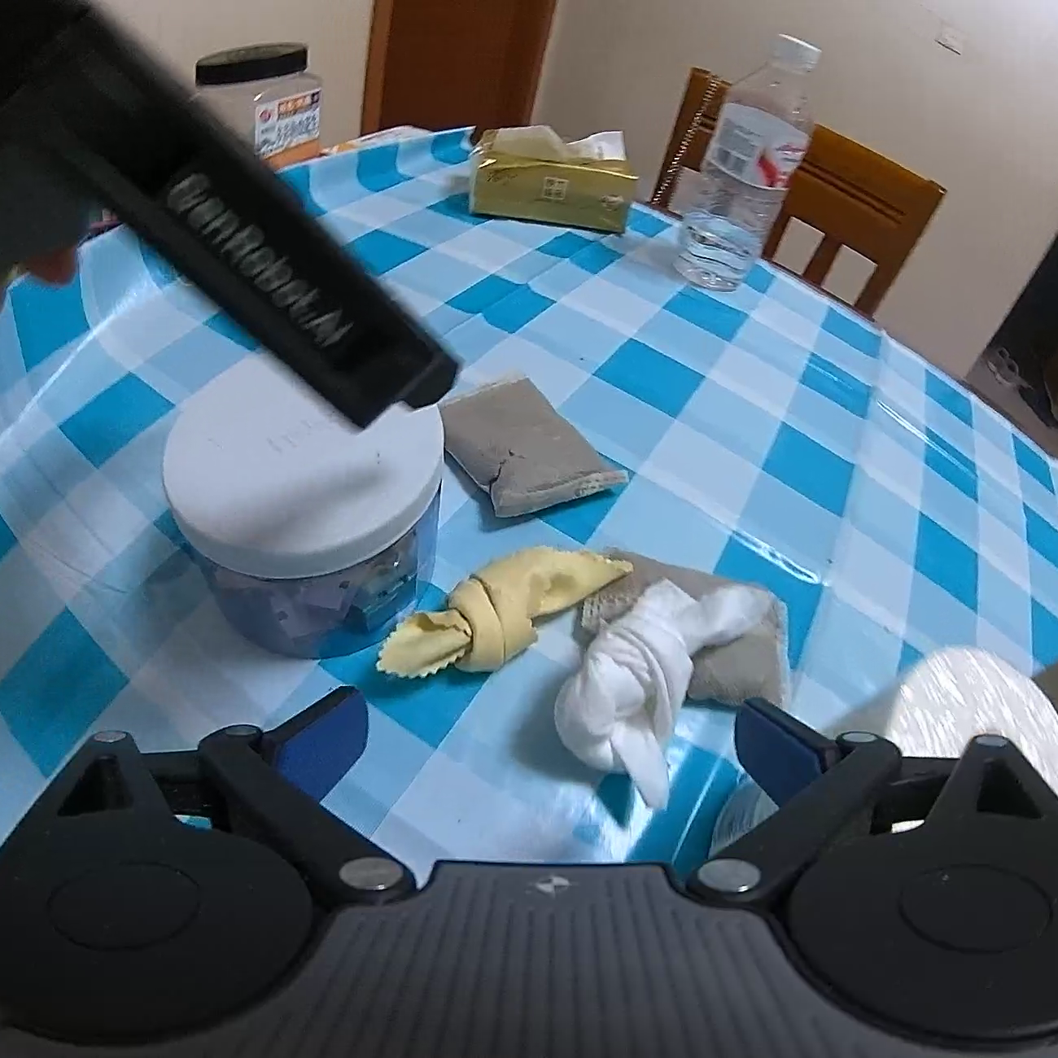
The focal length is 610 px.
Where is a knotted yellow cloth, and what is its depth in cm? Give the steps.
Pixel: (484, 626)
Edge pixels: (475, 573), (525, 647)
Span in pixels = sqrt((525 - 475)^2 + (647 - 573)^2) = 89 px
Actual span: about 3.3 cm
Distance from the camera = focal length * actual span / span in pixels = 610 * 3.3 / 89 = 22.6 cm
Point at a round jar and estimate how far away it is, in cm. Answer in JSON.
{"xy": [308, 519], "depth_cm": 16.6}
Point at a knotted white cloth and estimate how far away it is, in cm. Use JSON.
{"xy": [615, 710], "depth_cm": 18.9}
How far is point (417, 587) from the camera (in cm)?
22.3
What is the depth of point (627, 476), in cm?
29.7
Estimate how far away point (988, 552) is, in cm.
33.4
